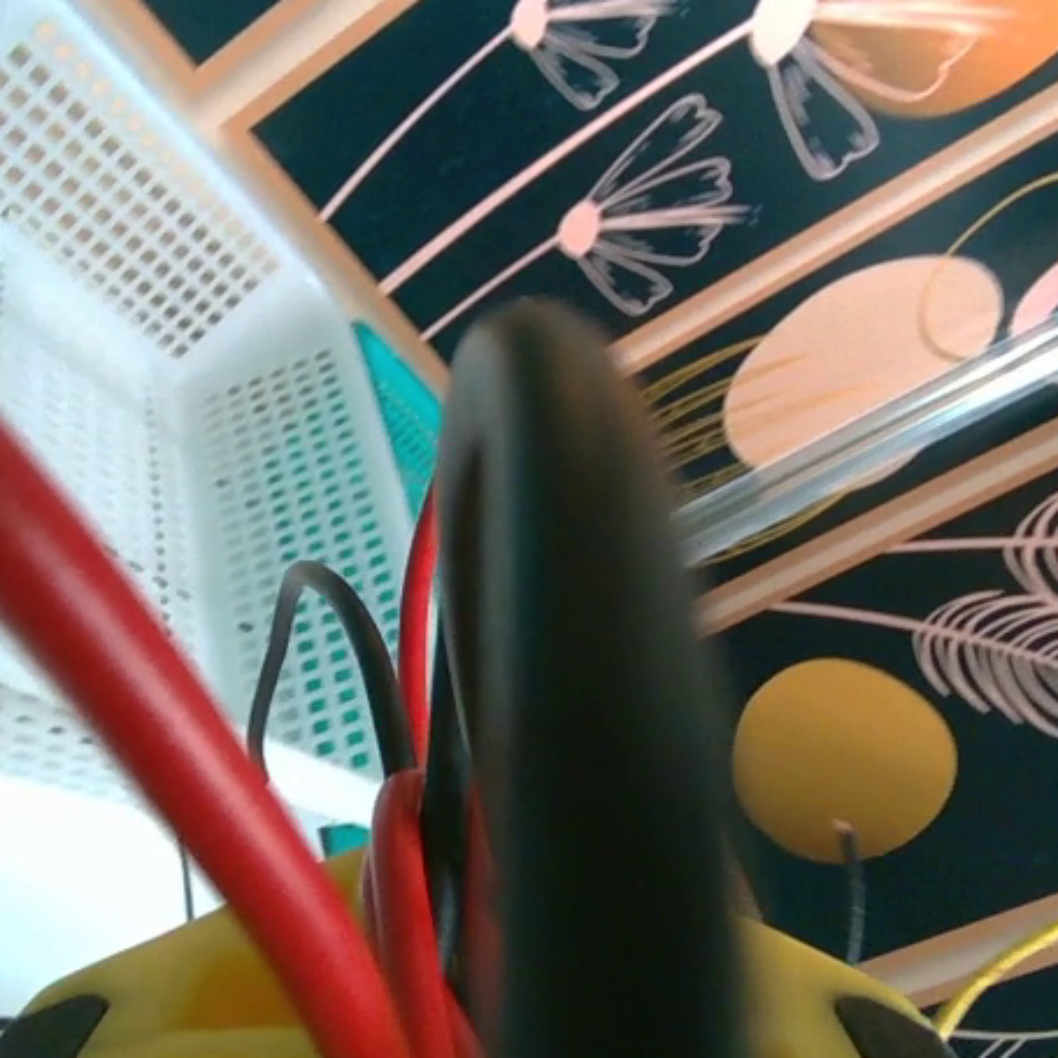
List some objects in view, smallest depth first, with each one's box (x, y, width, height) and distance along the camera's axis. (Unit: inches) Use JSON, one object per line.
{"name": "teal plastic basket", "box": [353, 323, 89, 191], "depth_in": 24.9}
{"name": "black cable", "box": [835, 821, 32, 144], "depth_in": 29.6}

